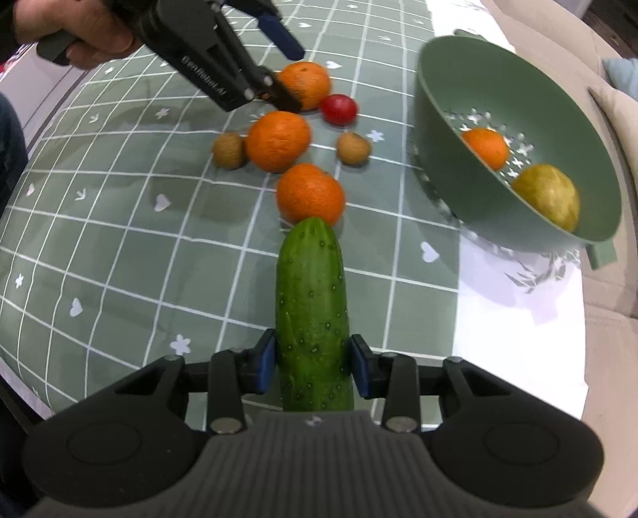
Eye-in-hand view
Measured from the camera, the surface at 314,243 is 13.5 cm away.
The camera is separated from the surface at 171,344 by 17.1 cm.
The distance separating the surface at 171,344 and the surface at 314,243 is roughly 11.5 cm.
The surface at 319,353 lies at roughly 12.2 cm from the camera.
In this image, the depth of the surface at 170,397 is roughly 6.7 cm.
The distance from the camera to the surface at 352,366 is 12.4 cm.
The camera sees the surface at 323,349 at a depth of 12.3 cm.
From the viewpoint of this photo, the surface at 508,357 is 17.7 cm away.
